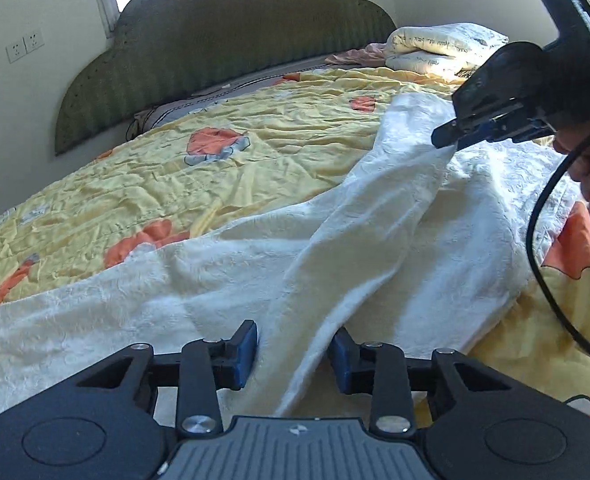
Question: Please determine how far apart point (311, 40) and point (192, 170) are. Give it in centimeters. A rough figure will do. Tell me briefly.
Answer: 155 centimeters

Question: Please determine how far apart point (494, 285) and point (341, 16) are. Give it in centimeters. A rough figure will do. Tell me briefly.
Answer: 199 centimeters

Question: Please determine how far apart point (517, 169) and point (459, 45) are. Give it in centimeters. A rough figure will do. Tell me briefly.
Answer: 78 centimeters

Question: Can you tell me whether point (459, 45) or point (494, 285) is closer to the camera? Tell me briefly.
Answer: Point (494, 285).

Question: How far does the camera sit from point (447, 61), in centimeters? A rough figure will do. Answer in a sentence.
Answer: Point (447, 61) sits about 78 centimeters away.

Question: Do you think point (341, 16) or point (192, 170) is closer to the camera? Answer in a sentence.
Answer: Point (192, 170) is nearer.

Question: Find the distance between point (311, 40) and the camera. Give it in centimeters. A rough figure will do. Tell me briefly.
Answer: Roughly 158 centimeters.

